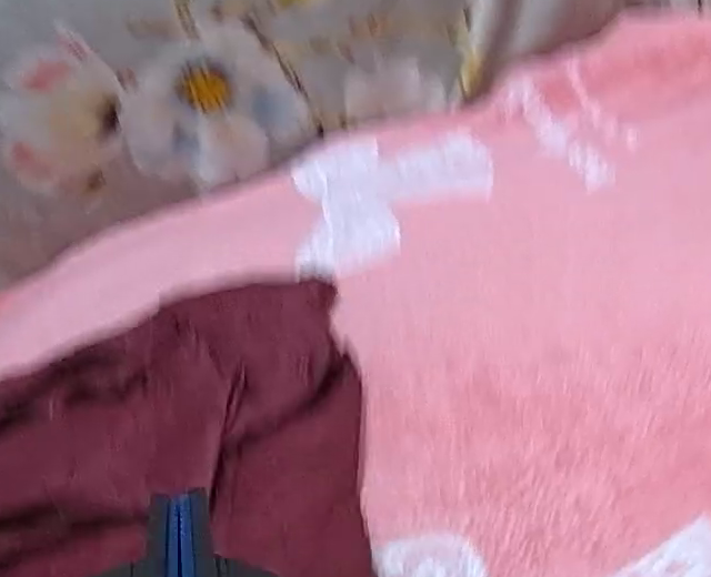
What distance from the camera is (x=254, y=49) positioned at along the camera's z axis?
77.5 centimetres

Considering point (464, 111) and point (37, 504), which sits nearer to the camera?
point (37, 504)

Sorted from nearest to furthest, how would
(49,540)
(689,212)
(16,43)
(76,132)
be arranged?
(49,540) < (689,212) < (16,43) < (76,132)

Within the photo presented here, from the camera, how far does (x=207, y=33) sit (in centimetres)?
74.7

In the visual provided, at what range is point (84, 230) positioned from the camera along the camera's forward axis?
2.816 feet

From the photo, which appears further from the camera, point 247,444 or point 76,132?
point 76,132

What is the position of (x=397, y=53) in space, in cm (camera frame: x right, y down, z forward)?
(6.1, -28.5, 81.0)

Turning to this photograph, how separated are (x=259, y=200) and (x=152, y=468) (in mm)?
454

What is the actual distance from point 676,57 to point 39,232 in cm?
83.4

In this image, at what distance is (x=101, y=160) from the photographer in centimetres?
80.4

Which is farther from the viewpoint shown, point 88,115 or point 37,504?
point 88,115

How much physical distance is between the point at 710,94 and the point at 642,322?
1.282ft

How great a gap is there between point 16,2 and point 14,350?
0.415m

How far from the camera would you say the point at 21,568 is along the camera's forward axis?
0.395 metres

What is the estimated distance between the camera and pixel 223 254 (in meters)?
0.737

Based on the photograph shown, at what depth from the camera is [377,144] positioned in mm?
832

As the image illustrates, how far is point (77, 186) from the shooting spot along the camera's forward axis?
817 millimetres

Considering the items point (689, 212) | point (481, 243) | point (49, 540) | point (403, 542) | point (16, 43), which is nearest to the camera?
point (403, 542)

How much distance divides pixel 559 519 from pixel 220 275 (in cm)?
47.2

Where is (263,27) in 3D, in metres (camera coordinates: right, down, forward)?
(-0.094, -0.306, 0.759)

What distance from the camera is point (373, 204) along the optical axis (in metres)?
0.716

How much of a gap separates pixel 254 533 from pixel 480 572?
0.133 metres

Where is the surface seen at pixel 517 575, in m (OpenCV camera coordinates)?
(0.081, 0.129, 0.297)
